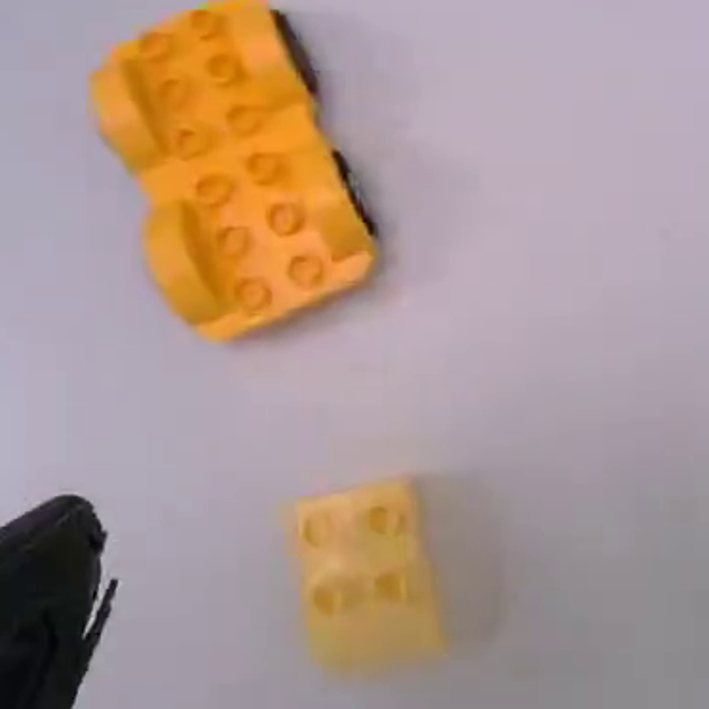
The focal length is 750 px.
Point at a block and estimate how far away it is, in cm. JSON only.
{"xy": [365, 573], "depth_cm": 18.8}
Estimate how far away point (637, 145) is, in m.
0.223
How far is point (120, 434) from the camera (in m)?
0.221
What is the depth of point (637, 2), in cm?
23.2
